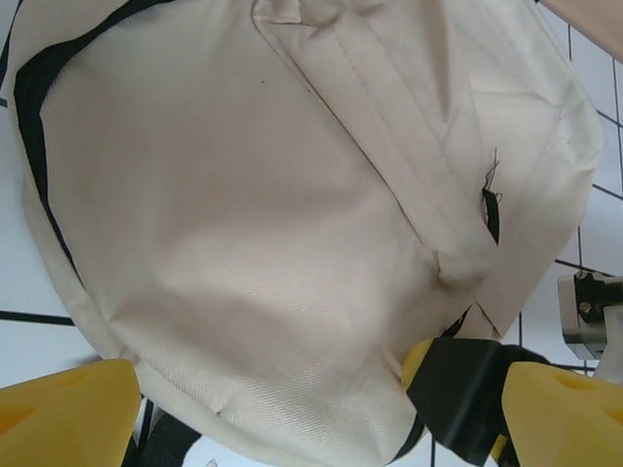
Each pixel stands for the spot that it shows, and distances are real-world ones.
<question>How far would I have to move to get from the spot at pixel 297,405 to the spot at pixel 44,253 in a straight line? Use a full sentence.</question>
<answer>From the spot at pixel 297,405 to the spot at pixel 44,253 it is 14.2 cm.</answer>
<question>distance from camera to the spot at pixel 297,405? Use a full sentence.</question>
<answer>From the viewpoint of this photo, the spot at pixel 297,405 is 20.7 cm away.</answer>
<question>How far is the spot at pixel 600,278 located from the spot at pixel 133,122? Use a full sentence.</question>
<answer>The segment joining the spot at pixel 600,278 and the spot at pixel 133,122 has a length of 26.3 cm.</answer>
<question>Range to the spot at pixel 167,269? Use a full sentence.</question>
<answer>The z-distance from the camera to the spot at pixel 167,269 is 19.4 cm.</answer>
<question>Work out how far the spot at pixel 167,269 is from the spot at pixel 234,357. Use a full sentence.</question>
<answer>A string stretched from the spot at pixel 167,269 to the spot at pixel 234,357 would measure 5.2 cm.</answer>
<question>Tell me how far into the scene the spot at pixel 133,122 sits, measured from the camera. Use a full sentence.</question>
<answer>The estimated depth of the spot at pixel 133,122 from the camera is 21.4 cm.</answer>
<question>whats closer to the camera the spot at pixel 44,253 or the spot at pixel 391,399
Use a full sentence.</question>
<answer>Measured from the camera, the closer of the spot at pixel 44,253 and the spot at pixel 391,399 is the spot at pixel 44,253.</answer>
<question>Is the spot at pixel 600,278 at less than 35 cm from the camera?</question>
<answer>Yes</answer>
